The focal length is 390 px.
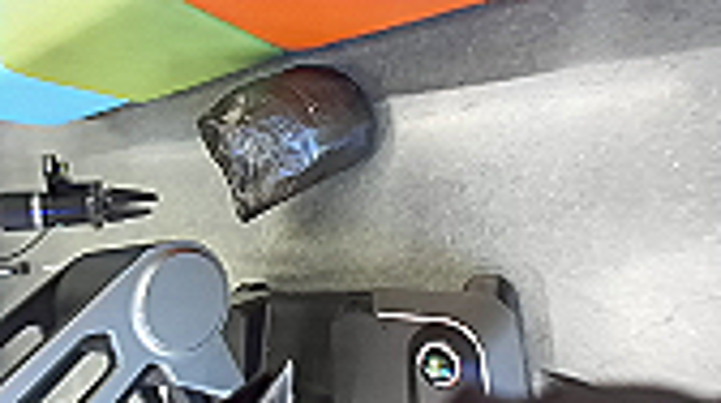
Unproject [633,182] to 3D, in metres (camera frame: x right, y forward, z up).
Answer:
(0.438, 0.620, 0.031)

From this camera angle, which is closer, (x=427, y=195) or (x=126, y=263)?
(x=126, y=263)

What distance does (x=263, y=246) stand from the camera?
103.4cm

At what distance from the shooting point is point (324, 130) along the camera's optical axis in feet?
2.438

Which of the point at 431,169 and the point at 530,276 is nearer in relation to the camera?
the point at 530,276

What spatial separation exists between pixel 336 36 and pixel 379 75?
0.135 m

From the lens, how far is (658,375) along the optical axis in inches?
23.47

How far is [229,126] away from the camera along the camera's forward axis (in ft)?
2.443

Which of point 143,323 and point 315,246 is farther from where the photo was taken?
point 315,246

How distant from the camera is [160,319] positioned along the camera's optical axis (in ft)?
1.306

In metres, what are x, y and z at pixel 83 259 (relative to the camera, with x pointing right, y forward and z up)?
(-0.330, 0.464, -0.070)

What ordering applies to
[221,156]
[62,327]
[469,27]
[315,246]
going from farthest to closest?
[315,246] → [221,156] → [469,27] → [62,327]

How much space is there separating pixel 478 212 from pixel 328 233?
0.355 m

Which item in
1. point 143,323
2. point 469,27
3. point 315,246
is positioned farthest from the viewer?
point 315,246

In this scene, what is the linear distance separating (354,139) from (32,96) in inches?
39.64

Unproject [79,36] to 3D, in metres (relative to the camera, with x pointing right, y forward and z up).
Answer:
(-0.554, 0.766, 0.328)

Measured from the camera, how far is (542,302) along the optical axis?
2.234ft

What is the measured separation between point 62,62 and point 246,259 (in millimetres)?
627

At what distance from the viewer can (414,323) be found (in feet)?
1.703

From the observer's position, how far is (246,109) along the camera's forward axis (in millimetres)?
739

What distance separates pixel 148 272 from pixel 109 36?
613 millimetres

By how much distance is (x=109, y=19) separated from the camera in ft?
2.329

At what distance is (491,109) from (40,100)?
129.2 centimetres
